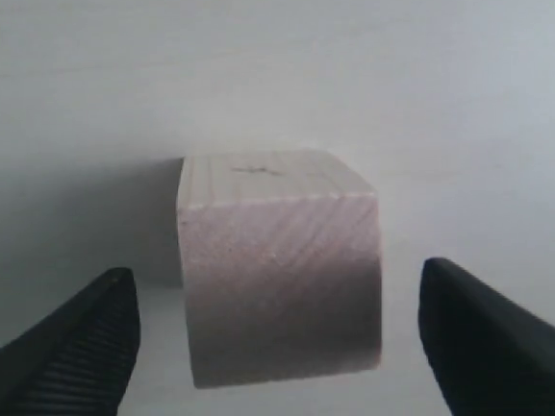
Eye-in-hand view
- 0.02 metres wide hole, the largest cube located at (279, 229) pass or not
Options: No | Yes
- No
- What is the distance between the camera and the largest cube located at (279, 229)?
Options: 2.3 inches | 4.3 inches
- 4.3 inches
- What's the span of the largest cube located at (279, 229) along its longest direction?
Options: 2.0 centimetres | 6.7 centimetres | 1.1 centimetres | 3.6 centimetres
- 6.7 centimetres
